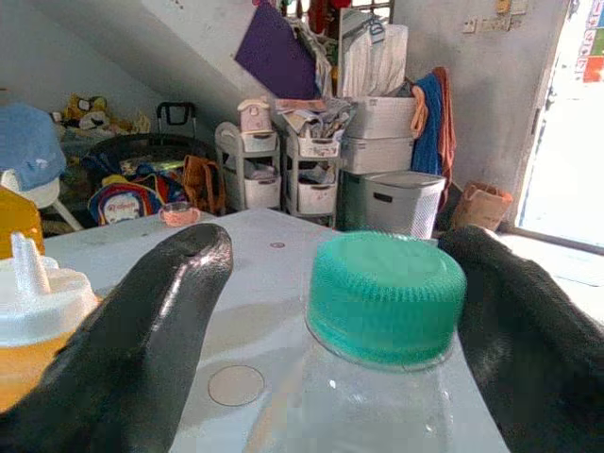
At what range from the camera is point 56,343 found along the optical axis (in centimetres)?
13.8

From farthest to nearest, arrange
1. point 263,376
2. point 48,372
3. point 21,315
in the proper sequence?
point 263,376, point 21,315, point 48,372

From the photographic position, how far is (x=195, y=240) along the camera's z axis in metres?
0.082

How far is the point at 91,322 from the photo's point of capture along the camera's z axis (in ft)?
0.203

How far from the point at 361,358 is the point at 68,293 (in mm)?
122

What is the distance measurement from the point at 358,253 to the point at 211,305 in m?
0.034

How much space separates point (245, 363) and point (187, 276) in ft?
0.995

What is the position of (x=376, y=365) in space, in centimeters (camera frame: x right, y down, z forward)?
(1.4, 2.7, 7.3)

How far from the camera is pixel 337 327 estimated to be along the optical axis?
7.2cm

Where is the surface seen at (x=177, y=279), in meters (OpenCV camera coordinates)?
(-0.022, 0.011, 0.070)

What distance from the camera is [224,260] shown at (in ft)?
0.292

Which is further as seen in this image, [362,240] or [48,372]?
[362,240]

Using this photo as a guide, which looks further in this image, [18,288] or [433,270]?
[18,288]

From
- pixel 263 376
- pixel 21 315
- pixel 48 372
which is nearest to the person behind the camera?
pixel 48 372

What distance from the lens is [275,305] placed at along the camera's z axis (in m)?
0.447

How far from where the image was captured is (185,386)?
7.3 centimetres

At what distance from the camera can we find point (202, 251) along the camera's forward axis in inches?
3.14

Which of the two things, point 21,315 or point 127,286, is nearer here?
point 127,286

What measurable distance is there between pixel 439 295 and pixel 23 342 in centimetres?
13.8

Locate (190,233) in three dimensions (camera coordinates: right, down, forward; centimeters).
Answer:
(-2.5, 0.3, 8.6)

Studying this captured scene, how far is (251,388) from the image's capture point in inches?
12.61

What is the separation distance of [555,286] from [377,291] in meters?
0.033

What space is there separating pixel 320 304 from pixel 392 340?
1.5 cm
